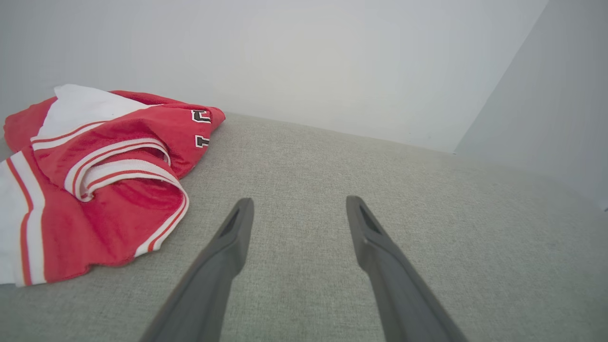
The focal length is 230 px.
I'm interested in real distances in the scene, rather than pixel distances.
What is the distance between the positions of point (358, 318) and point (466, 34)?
0.661 metres

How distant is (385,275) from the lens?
6.6 centimetres

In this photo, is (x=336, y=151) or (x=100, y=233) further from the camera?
(x=336, y=151)

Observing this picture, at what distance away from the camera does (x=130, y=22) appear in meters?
0.501

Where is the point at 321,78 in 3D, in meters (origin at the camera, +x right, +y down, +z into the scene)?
(0.047, -0.219, 0.590)

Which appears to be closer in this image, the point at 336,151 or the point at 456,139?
the point at 336,151

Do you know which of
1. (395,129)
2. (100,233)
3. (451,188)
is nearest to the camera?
(100,233)

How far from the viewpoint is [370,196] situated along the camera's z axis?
0.279 metres

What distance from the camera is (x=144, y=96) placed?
34.2 cm

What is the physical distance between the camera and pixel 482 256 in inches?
9.42

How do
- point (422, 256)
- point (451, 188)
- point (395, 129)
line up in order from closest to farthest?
point (422, 256) → point (451, 188) → point (395, 129)

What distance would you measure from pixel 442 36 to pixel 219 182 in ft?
1.982

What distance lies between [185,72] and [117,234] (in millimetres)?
508

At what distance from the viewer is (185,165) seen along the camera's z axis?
0.806 ft

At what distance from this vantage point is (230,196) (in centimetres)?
24.0

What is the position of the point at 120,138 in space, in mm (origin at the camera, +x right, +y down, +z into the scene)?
(-169, -24, 215)

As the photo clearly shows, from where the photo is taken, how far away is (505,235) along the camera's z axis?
27.2 cm

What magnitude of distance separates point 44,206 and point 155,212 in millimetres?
87

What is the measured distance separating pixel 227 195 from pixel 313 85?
442 millimetres

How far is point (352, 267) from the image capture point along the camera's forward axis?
0.202 metres

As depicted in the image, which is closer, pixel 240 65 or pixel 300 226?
pixel 300 226

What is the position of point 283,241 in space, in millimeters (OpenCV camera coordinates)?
(-17, 69, 210)

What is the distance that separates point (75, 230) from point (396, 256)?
0.722 feet
